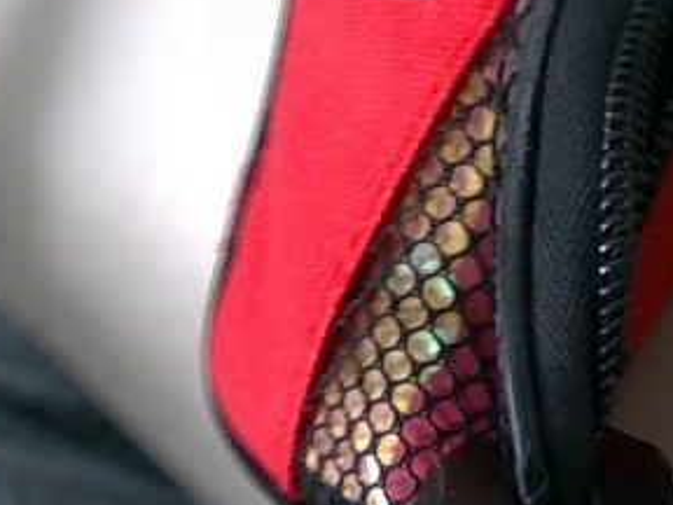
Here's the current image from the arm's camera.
<question>Is distance camera to the spot at pixel <540, 178> smaller than 4 cm?</question>
<answer>No.</answer>
<question>Work out which of the spot at pixel <311, 433> and the spot at pixel <576, 178> is closer to the camera. Use a full sentence.</question>
<answer>The spot at pixel <311, 433> and the spot at pixel <576, 178> differ in depth, and the closer of them is the spot at pixel <576, 178>.</answer>
<question>6 cm: is the spot at pixel <410, 31> farther than that from the camera?</question>
<answer>Yes.</answer>
<question>Could you tell me how far apart the spot at pixel <410, 45> and the spot at pixel <540, 178> really are? (Unit: centimeters) Use a full sentence.</question>
<answer>The segment joining the spot at pixel <410, 45> and the spot at pixel <540, 178> has a length of 4.2 cm.</answer>
<question>Distance of the spot at pixel <461, 370> relative to the spot at pixel <576, 178>? (Unit: centimeters) Use a full sentence.</question>
<answer>As the crow flies, the spot at pixel <576, 178> to the spot at pixel <461, 370> is 2.7 cm.</answer>
<question>i need the depth for the spot at pixel <410, 45>
(Unit: centimeters) Use a full sentence.</question>
<answer>The depth of the spot at pixel <410, 45> is 11.6 cm.</answer>
<question>Compute the depth of the spot at pixel <461, 370> in camera coordinates. (Unit: centimeters) Use a full sentence.</question>
<answer>The depth at the spot at pixel <461, 370> is 9.6 cm.</answer>
<question>Range to the spot at pixel <611, 260>? (Unit: centimeters) Use a full sentence.</question>
<answer>The z-distance from the camera to the spot at pixel <611, 260> is 7.7 cm.</answer>
